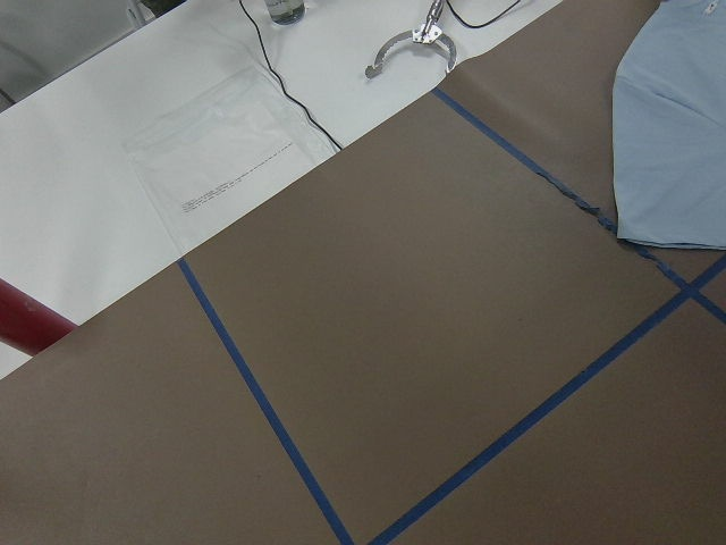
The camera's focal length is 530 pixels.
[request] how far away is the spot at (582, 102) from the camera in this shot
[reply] 65.1 centimeters
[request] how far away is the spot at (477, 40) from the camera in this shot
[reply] 89.6 centimeters
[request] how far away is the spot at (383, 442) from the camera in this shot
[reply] 50.3 centimeters
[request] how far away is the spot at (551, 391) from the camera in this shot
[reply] 49.5 centimeters
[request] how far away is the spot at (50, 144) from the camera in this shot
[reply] 98.4 centimeters
